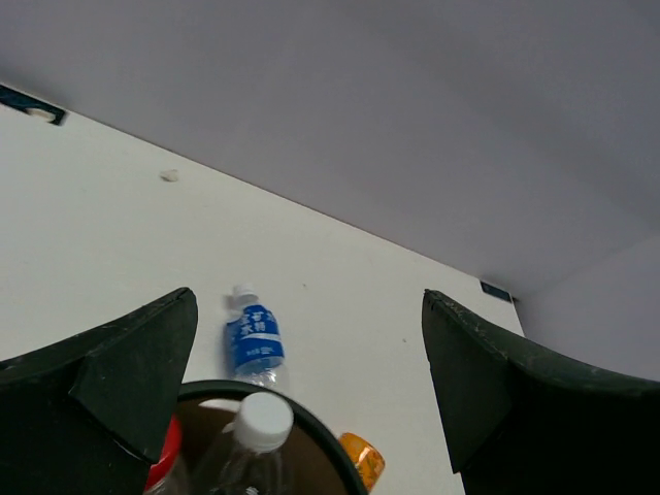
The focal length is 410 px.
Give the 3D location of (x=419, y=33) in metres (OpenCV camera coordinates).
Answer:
(0.121, -0.272, 0.502)

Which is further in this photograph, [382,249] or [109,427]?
[382,249]

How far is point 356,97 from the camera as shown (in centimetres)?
57.2

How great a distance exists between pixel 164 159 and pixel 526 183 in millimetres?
611

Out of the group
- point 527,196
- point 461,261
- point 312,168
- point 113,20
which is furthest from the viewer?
point 461,261

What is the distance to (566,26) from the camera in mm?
500

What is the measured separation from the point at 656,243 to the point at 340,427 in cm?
75.7

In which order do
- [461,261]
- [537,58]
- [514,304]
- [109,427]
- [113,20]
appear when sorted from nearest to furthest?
[109,427] → [113,20] → [537,58] → [461,261] → [514,304]

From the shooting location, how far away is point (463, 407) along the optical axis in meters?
0.104

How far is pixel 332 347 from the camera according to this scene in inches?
24.19

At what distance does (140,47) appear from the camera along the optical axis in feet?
1.666

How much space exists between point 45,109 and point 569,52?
0.710m

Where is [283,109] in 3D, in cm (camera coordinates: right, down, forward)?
(-5.7, -20.5, 58.4)

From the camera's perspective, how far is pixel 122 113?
583 mm

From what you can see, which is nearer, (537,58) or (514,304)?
(537,58)

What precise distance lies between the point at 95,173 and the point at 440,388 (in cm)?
56.4

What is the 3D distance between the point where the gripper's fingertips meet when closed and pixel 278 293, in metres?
0.468

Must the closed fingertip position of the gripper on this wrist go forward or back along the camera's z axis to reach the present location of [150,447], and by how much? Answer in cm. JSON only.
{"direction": "back", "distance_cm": 3.9}

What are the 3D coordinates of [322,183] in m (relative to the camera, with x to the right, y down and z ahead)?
(0.000, -0.118, 0.700)

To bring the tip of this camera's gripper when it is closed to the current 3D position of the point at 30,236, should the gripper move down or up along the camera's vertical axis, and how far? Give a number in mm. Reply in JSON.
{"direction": "up", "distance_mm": 34}

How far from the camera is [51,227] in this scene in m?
0.477

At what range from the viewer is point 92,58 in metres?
0.516

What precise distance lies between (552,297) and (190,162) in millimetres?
869

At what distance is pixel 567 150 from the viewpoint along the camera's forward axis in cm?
65.3

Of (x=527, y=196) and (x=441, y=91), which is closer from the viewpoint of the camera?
(x=441, y=91)

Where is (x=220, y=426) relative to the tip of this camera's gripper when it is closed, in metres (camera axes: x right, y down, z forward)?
(-0.054, 0.085, 0.085)

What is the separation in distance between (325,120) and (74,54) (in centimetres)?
33.8
